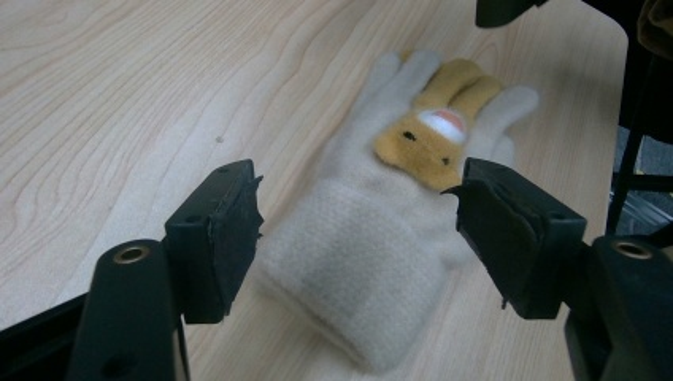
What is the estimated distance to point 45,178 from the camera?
6.32 inches

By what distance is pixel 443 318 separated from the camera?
17.7 centimetres

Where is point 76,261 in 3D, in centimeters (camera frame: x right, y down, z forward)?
(-11.3, 3.1, 14.9)

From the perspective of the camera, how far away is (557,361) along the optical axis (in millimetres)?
181

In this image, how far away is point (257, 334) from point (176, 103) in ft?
0.431

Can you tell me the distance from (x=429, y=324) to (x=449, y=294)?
0.021 m

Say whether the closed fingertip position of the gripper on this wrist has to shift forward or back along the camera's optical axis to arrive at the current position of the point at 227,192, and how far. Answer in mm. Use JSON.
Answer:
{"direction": "back", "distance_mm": 23}

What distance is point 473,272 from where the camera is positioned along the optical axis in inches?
7.54

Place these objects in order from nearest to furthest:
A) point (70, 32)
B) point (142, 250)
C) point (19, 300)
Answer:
point (142, 250)
point (19, 300)
point (70, 32)

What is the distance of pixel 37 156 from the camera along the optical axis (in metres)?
0.164

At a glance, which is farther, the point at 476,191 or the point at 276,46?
the point at 276,46

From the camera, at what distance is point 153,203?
16.7 cm

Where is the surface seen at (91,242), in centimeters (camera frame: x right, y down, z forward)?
(-11.0, 2.3, 15.4)

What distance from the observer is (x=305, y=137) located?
0.203 metres

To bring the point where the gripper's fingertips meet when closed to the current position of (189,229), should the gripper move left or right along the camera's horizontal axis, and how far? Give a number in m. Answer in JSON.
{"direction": "left", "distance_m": 0.035}

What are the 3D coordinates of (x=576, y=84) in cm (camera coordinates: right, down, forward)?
(20.3, -9.0, 28.9)

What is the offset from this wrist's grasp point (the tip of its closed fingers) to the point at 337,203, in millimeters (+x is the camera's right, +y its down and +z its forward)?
(-4, 11, 54)

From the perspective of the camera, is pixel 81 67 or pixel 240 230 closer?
pixel 240 230

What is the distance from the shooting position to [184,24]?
21.8 centimetres

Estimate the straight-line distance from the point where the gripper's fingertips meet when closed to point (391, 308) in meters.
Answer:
0.077

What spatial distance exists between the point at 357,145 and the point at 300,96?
0.207ft

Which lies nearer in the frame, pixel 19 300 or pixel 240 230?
pixel 240 230

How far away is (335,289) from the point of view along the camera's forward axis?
0.149 metres

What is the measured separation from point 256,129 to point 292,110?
26 mm

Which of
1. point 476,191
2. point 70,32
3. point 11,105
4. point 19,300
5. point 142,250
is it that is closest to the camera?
point 142,250

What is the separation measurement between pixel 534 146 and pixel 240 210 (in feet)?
0.761

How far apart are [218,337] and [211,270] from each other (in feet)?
0.306
